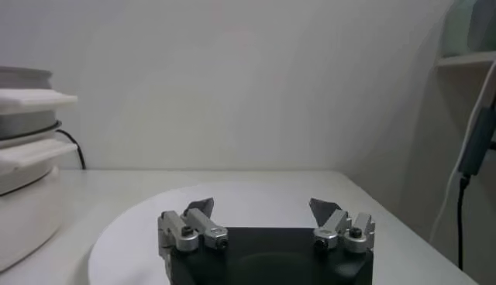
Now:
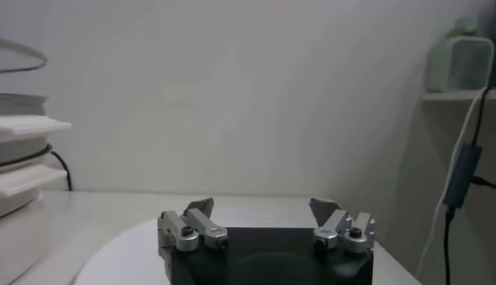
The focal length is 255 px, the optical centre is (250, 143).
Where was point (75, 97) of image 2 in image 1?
[80, 75]
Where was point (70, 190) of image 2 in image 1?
[84, 168]
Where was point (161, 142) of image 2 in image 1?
[169, 118]
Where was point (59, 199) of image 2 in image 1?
[73, 177]
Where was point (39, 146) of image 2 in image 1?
[48, 121]
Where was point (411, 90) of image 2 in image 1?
[425, 56]
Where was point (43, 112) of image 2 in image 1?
[50, 86]
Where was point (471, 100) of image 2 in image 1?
[491, 61]
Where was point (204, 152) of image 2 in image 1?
[212, 127]
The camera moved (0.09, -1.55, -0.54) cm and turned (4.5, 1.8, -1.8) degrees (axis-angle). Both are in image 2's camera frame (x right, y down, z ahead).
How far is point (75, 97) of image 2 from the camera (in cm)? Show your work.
Match in image 1: (80, 75)
Lens distortion: small
Without the rotation = (80, 75) rotated by (-4.5, -1.8, 1.8) degrees = (73, 89)
Shift in y = 89 - 97 = -8 px, too small to triangulate
Depth ≈ 56.4 cm
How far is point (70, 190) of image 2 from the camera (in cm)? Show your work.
Match in image 1: (84, 168)
Lens distortion: small
Without the rotation = (84, 168) rotated by (-4.5, -1.8, 1.8) degrees = (70, 184)
Shift in y = 184 - 190 = -6 px, too small to triangulate
Depth ≈ 58.8 cm
